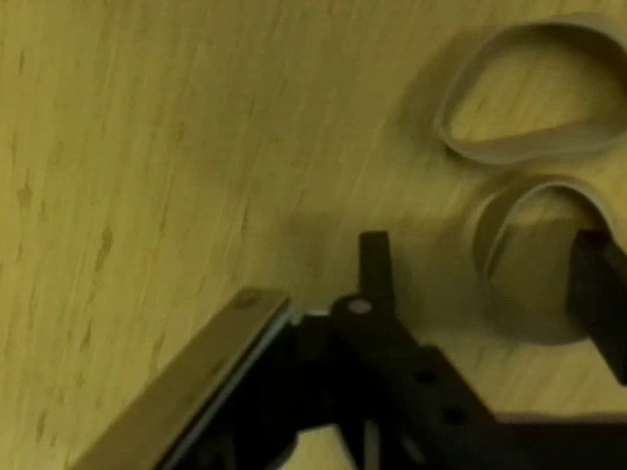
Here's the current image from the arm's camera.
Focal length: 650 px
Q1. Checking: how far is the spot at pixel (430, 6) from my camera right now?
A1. 0.156 meters.

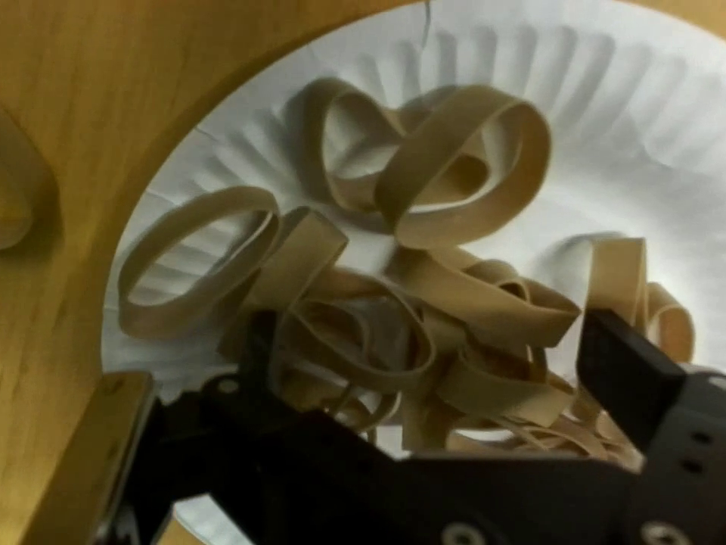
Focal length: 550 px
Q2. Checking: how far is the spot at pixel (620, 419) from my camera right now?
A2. 0.143 meters.

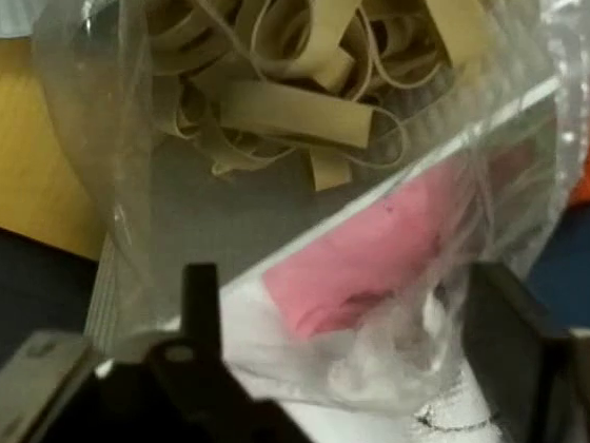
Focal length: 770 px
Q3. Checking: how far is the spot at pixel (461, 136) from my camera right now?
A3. 0.260 meters.

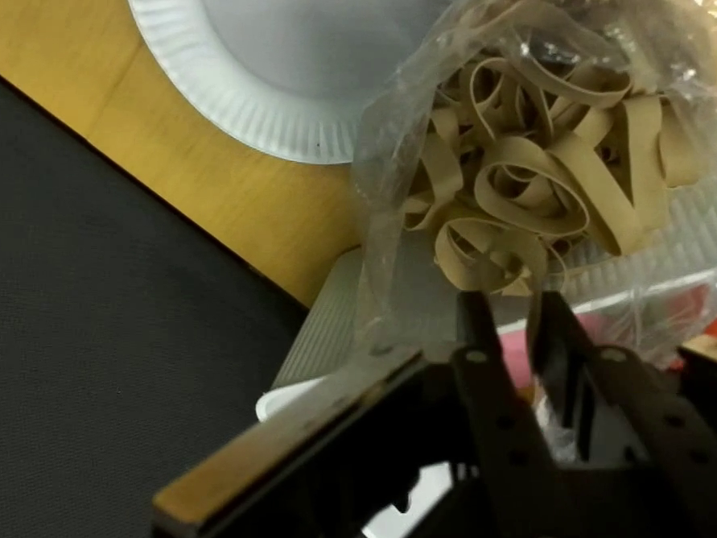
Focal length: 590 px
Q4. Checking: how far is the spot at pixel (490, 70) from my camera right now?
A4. 0.227 meters.

